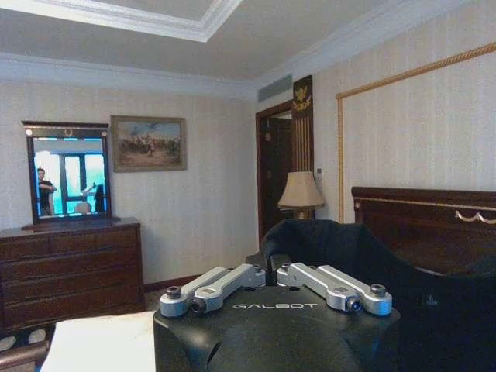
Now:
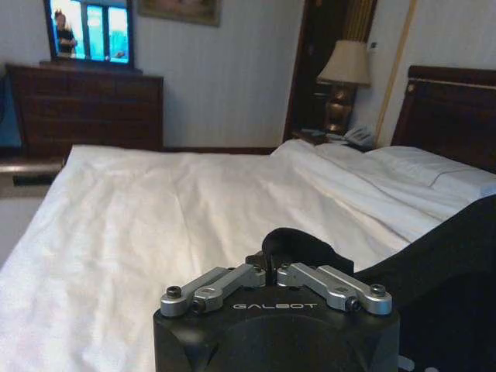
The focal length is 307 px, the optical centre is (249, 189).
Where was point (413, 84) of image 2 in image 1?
[358, 202]
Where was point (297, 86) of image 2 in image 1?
[263, 206]
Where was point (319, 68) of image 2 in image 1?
[279, 189]
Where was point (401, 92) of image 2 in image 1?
[350, 209]
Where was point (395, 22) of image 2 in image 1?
[331, 154]
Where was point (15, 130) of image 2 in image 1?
out of view
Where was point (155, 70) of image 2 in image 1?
[131, 216]
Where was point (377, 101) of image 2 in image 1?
[333, 216]
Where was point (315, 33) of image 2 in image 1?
[270, 162]
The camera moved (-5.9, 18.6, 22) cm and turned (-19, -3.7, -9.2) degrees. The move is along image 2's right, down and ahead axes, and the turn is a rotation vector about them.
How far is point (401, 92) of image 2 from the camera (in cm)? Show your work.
Match in image 1: (350, 209)
Lens distortion: small
Corrected for the turn = (350, 209) rotated by (19, 3.7, 9.2) degrees = (379, 124)
Shift in y = 124 - 92 = 32 px
Pixels from centre = 124 - 189 = -65 px
Depth = (focal length × move down - pixels from centre × move ahead) / shift = (307 × 18.6 - (-65) × 22) / 32 = (5710.2 - (-1430)) / 32 = 7140.2 / 32 = 223.1 cm
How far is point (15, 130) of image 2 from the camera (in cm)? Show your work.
Match in image 1: out of view, so can't triangulate
Depth ≈ 275.6 cm
